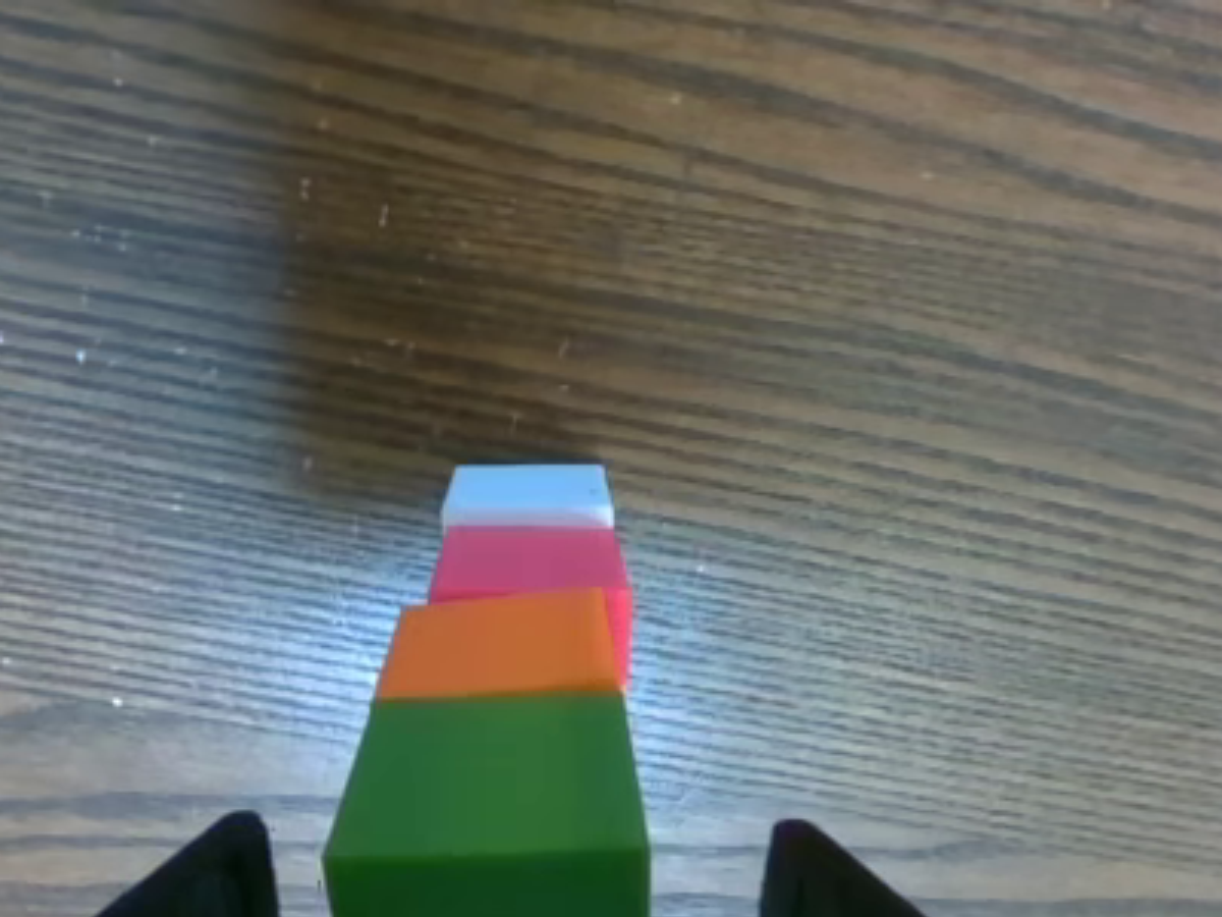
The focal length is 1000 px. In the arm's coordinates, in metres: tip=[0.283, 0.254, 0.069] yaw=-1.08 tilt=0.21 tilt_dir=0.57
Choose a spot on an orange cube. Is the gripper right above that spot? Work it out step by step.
Orange cube: at (502, 646)
Where the gripper would land: (514, 868)
Offset right in the image ≈ -0.002 m
Offset up in the image ≈ 0.017 m
Image right, in the arm's axes = (cos(yaw), sin(yaw)) = (cos(-1.08), sin(-1.08)) = (0.471, -0.882)
Image up, in the arm's axes = (-sin(yaw), cos(yaw)) = (0.882, 0.471)
Move = offset right × image right + offset up × image up = -0.002 × (0.471, -0.882) + 0.017 × (0.882, 0.471) = (0.014, 0.010) m
New position = tip + move = (0.283, 0.254) + (0.014, 0.010) = (0.297, 0.264) m
Distance to move = √(0.014² + 0.010²) = 0.017 m
Lined up (within 0.02 m)? 0.017 < 0.02, so yes
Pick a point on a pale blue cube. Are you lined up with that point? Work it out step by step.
Pale blue cube: at (530, 493)
Where the gripper would land: (514, 868)
Offset right in the image ≈ 0.001 m
Offset up in the image ≈ 0.022 m
Image right, in the arm's axes = (cos(yaw), sin(yaw)) = (cos(-1.08), sin(-1.08)) = (0.471, -0.882)
Image up, in the arm's axes = (-sin(yaw), cos(yaw)) = (0.882, 0.471)
Move = offset right × image right + offset up × image up = 0.001 × (0.471, -0.882) + 0.022 × (0.882, 0.471) = (0.020, 0.009) m
New position = tip + move = (0.283, 0.254) + (0.020, 0.009) = (0.303, 0.263) m
Distance to move = √(0.020² + 0.009²) = 0.022 m
Lined up (within 0.02 m)? 0.022 ≥ 0.02, so no
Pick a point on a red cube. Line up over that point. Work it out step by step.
Red cube: at (530, 563)
Where the gripper would land: (514, 868)
Offset right in the image ≈ 0.001 m
Offset up in the image ≈ 0.020 m
Image right, in the arm's axes = (cos(yaw), sin(yaw)) = (cos(-1.08), sin(-1.08)) = (0.471, -0.882)
Image up, in the arm's axes = (-sin(yaw), cos(yaw)) = (0.882, 0.471)
Move = offset right × image right + offset up × image up = 0.001 × (0.471, -0.882) + 0.020 × (0.882, 0.471) = (0.018, 0.009) m
New position = tip + move = (0.283, 0.254) + (0.018, 0.009) = (0.301, 0.263) m
Distance to move = √(0.018² + 0.009²) = 0.02012 m
Lined up before the move (within 0.02 m)? 0.02012 ≥ 0.02, so no
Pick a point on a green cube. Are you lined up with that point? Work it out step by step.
Green cube: at (493, 872)
Where the gripper would land: (514, 868)
Offset right in the image ≈ -0.001 m
Offset up in the image ≈ 0.011 m
Image right, in the arm's axes = (cos(yaw), sin(yaw)) = (cos(-1.08), sin(-1.08)) = (0.471, -0.882)
Image up, in the arm's axes = (-sin(yaw), cos(yaw)) = (0.882, 0.471)
Move = offset right × image right + offset up × image up = -0.001 × (0.471, -0.882) + 0.011 × (0.882, 0.471) = (0.009, 0.006) m
New position = tip + move = (0.283, 0.254) + (0.009, 0.006) = (0.292, 0.260) m
Distance to move = √(0.009² + 0.006²) = 0.011 m
Lined up (within 0.02 m)? 0.011 < 0.02, so yes
